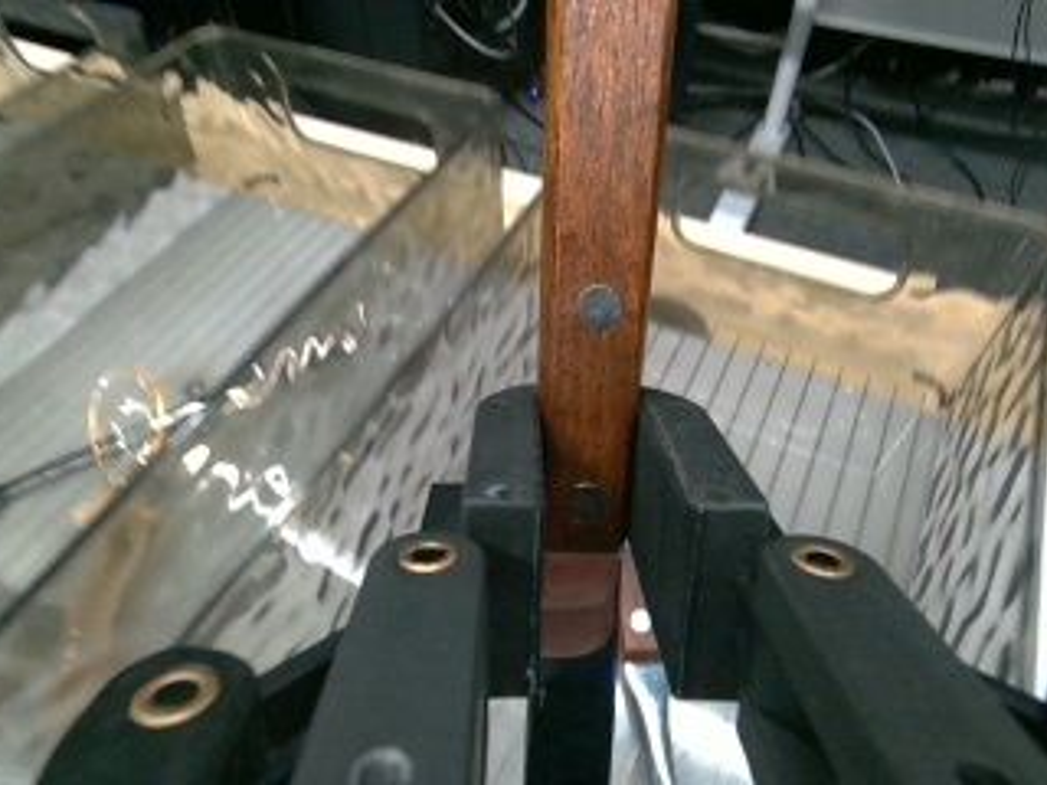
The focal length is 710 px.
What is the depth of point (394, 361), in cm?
26.3
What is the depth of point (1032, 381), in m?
0.186
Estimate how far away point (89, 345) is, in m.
0.300
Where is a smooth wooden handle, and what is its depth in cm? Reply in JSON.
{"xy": [606, 34], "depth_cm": 7.4}
